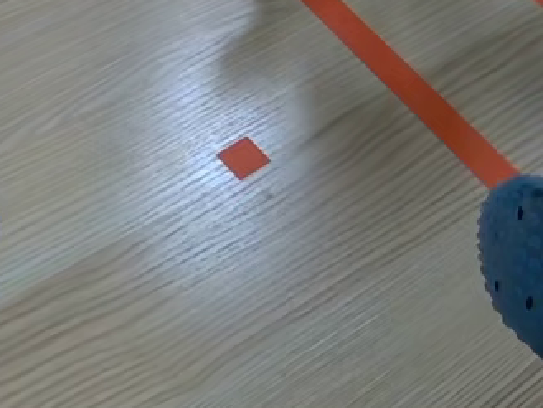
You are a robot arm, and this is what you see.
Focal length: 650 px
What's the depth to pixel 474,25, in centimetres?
Depth: 38.9cm.
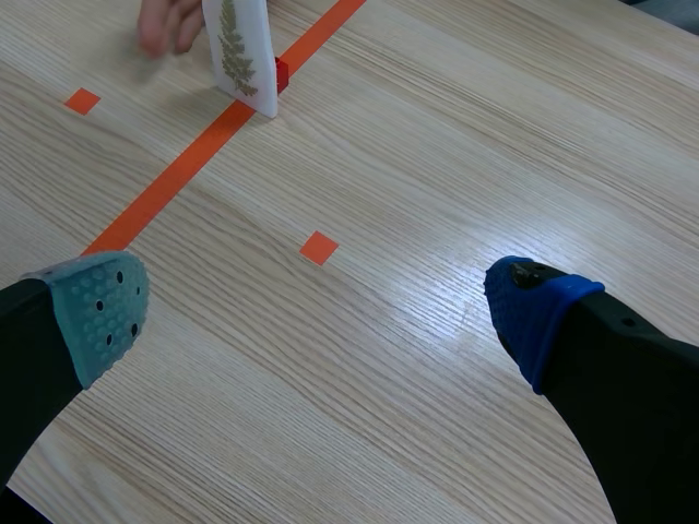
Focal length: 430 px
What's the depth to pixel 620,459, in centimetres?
Depth: 7.4cm.
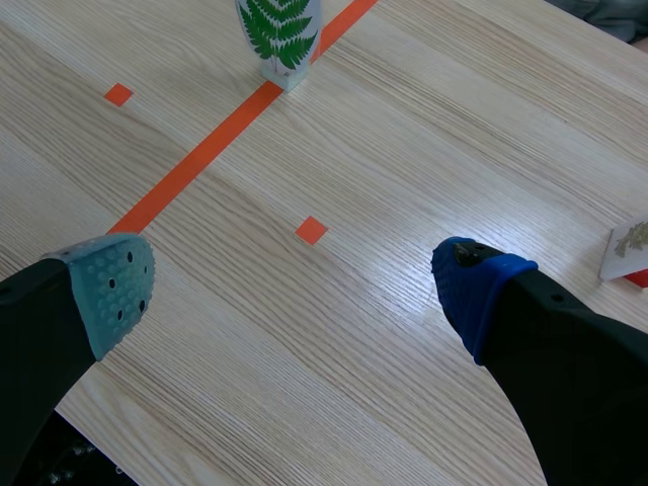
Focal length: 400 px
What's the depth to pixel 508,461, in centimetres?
Depth: 27.5cm.
